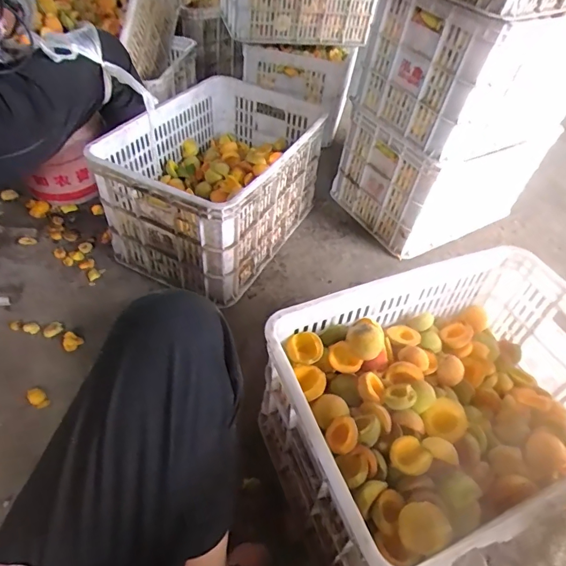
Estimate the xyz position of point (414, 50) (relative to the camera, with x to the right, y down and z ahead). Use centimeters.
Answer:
(27.6, -48.7, 86.8)

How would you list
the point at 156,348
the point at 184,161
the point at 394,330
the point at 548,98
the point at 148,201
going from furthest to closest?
the point at 184,161
the point at 548,98
the point at 148,201
the point at 394,330
the point at 156,348

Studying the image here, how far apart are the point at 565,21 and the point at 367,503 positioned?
36.46 inches

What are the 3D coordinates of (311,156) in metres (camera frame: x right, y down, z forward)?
(0.073, -0.321, 1.049)

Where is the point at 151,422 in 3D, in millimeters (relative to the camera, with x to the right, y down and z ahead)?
(-119, 126, 375)

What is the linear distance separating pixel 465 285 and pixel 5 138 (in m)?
0.819

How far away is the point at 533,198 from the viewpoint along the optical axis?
1.465 m

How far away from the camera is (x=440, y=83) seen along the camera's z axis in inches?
32.72

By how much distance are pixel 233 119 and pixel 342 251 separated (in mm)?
489

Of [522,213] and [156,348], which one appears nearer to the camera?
[156,348]

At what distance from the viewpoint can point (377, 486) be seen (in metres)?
0.495

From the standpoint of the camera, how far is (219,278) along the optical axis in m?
0.864

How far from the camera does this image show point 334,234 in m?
1.147

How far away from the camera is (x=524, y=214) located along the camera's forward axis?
1.421m

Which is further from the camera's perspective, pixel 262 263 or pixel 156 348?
pixel 262 263

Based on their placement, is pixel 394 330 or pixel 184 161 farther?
pixel 184 161

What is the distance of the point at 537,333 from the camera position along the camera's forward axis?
28.55 inches

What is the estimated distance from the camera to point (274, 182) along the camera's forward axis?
866 millimetres

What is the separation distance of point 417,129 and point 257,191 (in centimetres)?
40.1

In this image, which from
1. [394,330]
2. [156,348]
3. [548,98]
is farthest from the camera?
[548,98]

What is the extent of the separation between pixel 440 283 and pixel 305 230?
0.513m

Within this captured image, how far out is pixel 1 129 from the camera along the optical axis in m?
0.697

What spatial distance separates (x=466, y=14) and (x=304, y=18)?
72.9 centimetres
